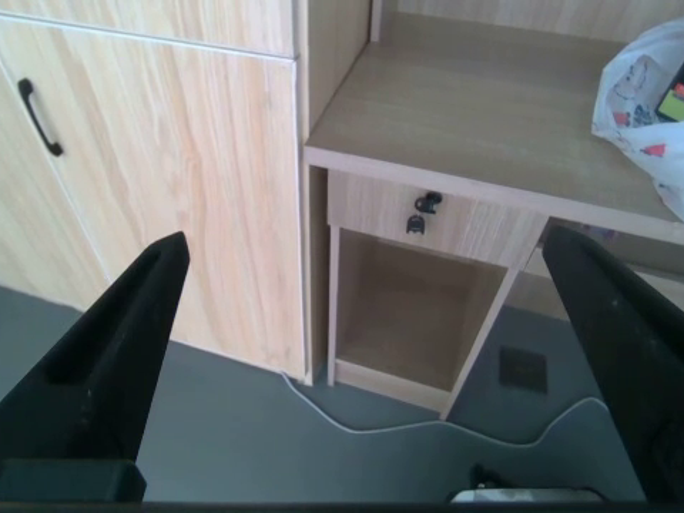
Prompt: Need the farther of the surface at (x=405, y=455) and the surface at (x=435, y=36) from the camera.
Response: The surface at (x=405, y=455).

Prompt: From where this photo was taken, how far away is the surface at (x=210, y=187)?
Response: 65.5 cm.

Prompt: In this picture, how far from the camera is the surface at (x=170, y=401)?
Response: 99.1 cm.

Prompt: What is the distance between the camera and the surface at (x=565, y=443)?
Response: 97.2 cm.

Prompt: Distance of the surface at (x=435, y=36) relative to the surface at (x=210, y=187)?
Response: 43.7 cm.

